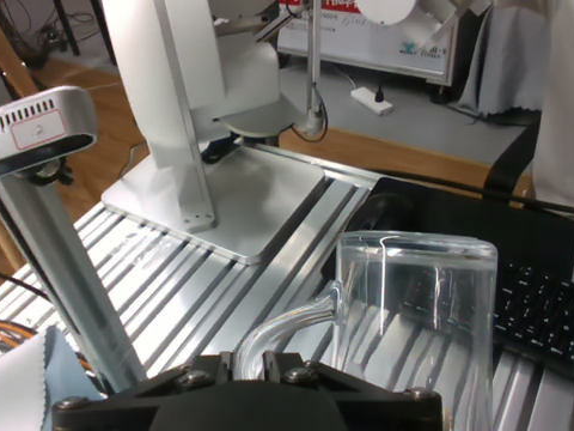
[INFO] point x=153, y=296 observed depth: 66.4 centimetres
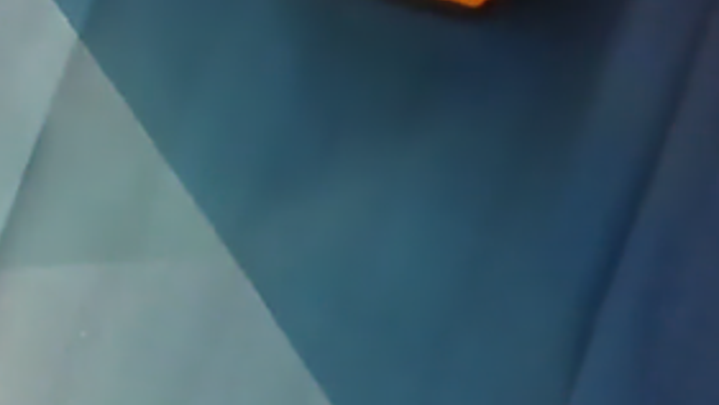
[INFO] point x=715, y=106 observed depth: 42.3 centimetres
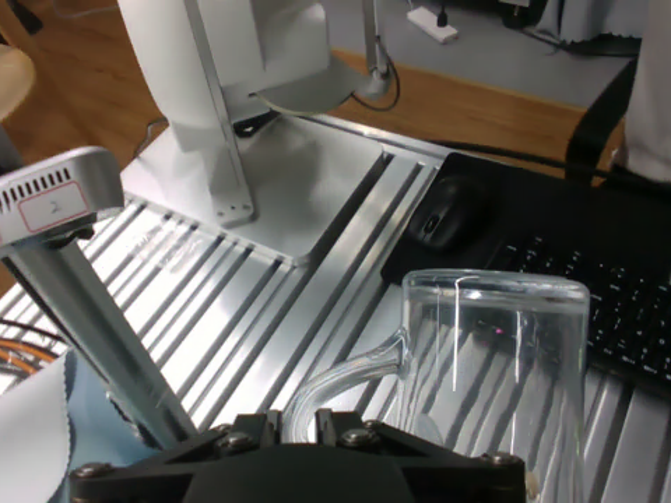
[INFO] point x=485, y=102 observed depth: 226.9 centimetres
